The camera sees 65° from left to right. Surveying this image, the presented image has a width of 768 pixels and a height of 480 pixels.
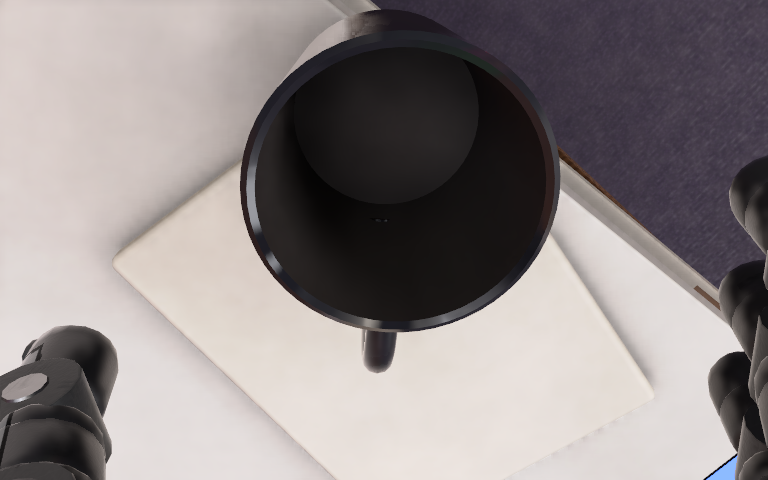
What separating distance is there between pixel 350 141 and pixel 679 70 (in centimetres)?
97.2

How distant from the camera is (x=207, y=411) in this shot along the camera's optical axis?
0.344m

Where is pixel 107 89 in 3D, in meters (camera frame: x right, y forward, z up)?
(-0.122, 0.266, 0.066)

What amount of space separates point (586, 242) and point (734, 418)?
0.624 feet

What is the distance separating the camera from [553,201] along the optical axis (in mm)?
171

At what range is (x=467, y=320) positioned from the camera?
307mm

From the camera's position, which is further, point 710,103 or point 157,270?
point 710,103

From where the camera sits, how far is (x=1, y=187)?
283 millimetres

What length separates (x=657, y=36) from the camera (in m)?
1.014

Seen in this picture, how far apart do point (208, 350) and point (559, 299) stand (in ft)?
0.590

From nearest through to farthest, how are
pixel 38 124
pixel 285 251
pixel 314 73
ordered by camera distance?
pixel 314 73
pixel 285 251
pixel 38 124

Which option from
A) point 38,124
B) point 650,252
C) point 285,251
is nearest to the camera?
point 285,251

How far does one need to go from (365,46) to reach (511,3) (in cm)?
92.1

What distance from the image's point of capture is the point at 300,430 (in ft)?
1.093

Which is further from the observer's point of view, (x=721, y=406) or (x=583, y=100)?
(x=583, y=100)

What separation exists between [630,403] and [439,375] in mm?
109

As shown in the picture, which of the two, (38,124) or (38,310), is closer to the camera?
(38,124)

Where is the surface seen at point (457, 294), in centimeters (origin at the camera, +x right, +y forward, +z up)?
(2.4, 19.3, -1.7)

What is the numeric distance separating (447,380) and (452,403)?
1.6 centimetres

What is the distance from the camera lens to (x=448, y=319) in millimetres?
187

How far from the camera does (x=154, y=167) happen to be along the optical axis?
0.926 feet

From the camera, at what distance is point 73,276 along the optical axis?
304 millimetres

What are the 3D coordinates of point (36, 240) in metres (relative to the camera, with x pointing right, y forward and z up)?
(-0.170, 0.295, 0.000)
